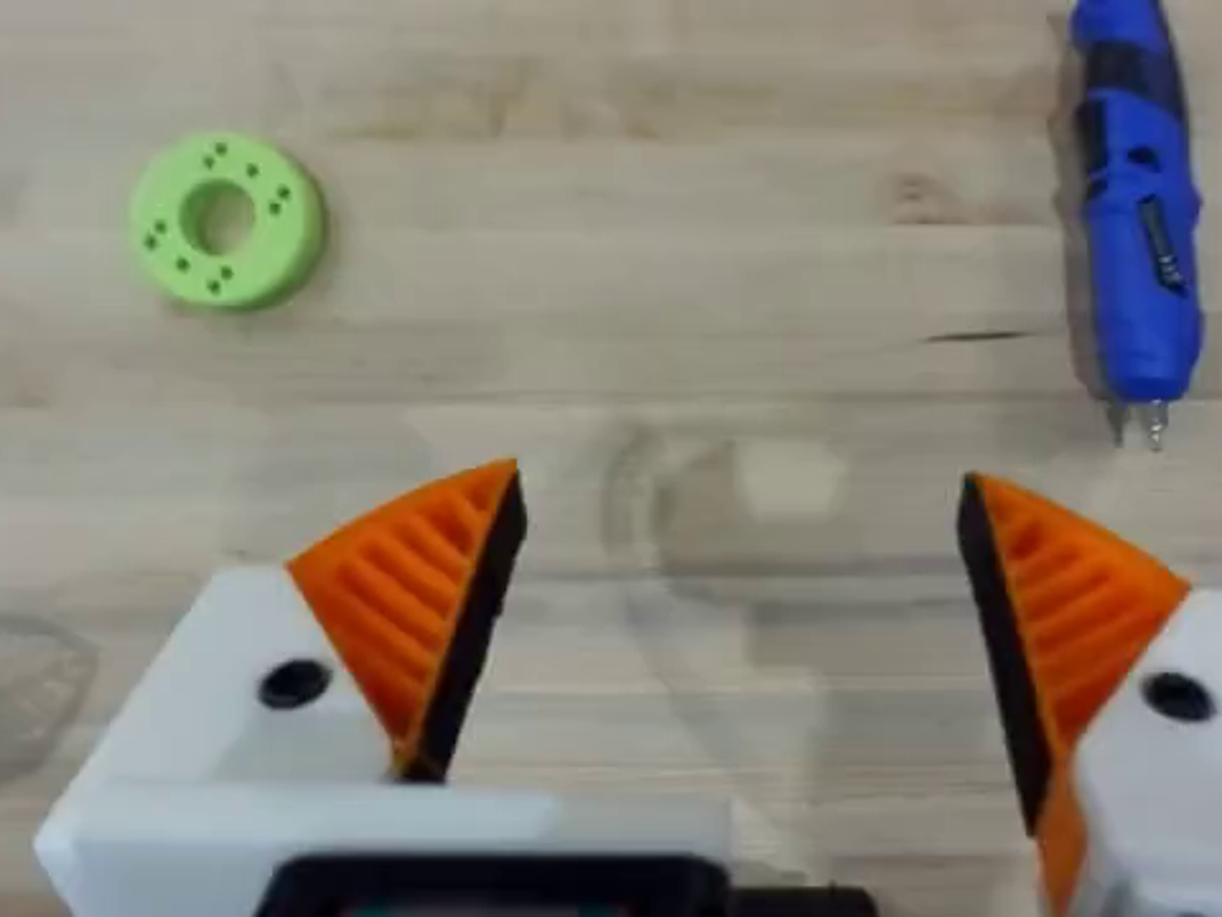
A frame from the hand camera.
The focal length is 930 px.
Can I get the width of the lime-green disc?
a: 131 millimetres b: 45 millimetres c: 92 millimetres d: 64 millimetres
c
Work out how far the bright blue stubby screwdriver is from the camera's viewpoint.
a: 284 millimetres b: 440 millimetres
b
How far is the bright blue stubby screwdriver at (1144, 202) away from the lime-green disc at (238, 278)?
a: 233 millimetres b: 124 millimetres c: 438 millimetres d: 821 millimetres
c
